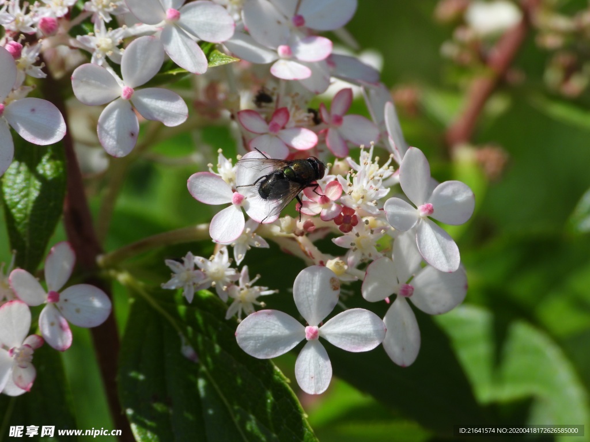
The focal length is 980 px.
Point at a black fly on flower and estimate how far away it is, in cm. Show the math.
Location: (278, 178)
Endpoints: (238, 178), (322, 177)
Size in the image = √((322 − 238)² + (178 − 177)²) = 84 px
Physical size ≈ 1.2 cm
Depth = focal length × physical size / size in the image = 980 × 1.2 / 84 = 14.0 cm
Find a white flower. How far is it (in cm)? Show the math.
Location: (314, 311)
Endpoints: (238, 341), (379, 317)
Size in the image = √((379 − 238)² + (341 − 317)²) = 143 px
Physical size ≈ 1.9 cm
Depth = focal length × physical size / size in the image = 980 × 1.9 / 143 = 13.0 cm
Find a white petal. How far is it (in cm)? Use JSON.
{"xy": [269, 334], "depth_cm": 13.1}
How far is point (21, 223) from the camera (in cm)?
13.8
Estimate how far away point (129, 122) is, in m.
0.14
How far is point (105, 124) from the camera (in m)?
0.13
